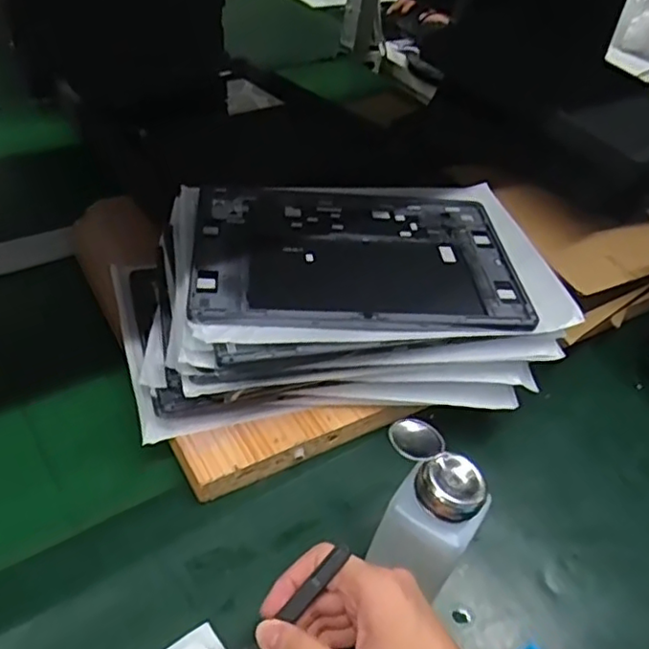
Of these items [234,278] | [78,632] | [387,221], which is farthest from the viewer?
[387,221]

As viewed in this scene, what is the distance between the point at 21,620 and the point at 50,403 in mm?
176

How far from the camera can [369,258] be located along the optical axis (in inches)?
19.96

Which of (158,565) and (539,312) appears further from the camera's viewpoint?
(539,312)

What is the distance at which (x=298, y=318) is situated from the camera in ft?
1.445

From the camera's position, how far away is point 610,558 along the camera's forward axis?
46.1cm

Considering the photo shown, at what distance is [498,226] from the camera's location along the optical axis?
1.814ft

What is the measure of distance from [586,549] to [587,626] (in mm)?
56

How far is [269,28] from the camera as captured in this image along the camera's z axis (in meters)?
1.541

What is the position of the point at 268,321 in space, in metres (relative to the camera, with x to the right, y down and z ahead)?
(-0.039, -0.002, 0.438)

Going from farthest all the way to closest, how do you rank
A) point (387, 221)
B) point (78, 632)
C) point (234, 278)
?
1. point (387, 221)
2. point (234, 278)
3. point (78, 632)

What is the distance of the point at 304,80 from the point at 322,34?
8.46 inches

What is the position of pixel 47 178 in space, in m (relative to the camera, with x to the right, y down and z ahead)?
(-0.445, -0.235, 1.015)

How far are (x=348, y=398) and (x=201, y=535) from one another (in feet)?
0.471

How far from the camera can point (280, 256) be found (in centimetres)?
49.7

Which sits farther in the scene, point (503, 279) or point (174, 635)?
point (503, 279)

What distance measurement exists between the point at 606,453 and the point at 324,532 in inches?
10.28

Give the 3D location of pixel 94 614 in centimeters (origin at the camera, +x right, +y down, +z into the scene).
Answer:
(-14.3, 18.0, 39.3)

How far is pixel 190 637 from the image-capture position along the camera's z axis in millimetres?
376

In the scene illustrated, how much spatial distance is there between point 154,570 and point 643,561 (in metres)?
0.349

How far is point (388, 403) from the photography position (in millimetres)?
489

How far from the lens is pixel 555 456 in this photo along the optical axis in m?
0.528

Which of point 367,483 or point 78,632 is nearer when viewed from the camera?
point 78,632
